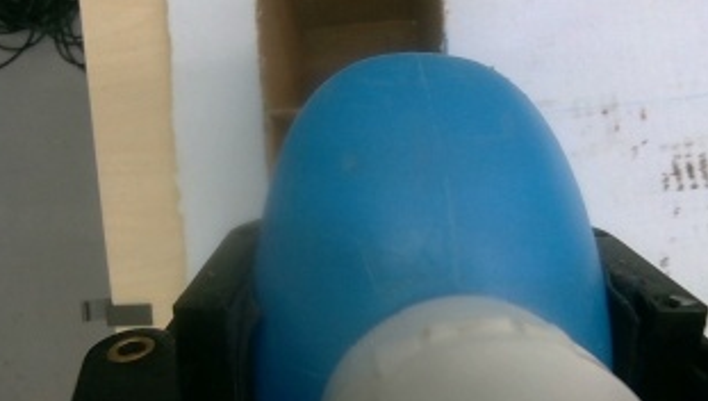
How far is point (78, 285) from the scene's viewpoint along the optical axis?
3.777 feet

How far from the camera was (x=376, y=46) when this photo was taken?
423 millimetres

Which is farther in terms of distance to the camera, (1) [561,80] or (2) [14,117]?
(2) [14,117]

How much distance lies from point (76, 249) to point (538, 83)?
3.626 feet

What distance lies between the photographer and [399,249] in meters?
0.072

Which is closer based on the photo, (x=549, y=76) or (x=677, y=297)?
(x=677, y=297)

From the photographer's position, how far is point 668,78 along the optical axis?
40.5cm

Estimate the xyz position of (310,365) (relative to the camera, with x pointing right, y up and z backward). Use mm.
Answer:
(-6, -24, -72)

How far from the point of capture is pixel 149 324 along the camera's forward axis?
46.3 cm

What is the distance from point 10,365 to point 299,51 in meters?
1.208

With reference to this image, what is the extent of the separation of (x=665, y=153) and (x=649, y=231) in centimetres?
6.6

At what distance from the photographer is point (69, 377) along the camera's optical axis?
115.8cm

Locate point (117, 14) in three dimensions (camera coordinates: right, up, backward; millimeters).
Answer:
(-214, 167, -457)

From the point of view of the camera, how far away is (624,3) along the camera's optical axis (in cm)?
40.8

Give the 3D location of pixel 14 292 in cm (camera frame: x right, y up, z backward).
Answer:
(-79.6, -21.8, -116.7)

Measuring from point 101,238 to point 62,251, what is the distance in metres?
0.102

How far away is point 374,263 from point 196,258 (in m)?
0.402

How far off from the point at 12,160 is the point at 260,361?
1.341 meters

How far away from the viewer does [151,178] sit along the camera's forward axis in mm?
457

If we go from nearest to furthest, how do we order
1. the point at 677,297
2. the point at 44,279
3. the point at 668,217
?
the point at 677,297 → the point at 668,217 → the point at 44,279

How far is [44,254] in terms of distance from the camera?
1.159 m

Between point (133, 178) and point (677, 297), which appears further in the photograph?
point (133, 178)

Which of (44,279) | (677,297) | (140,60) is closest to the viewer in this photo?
(677,297)
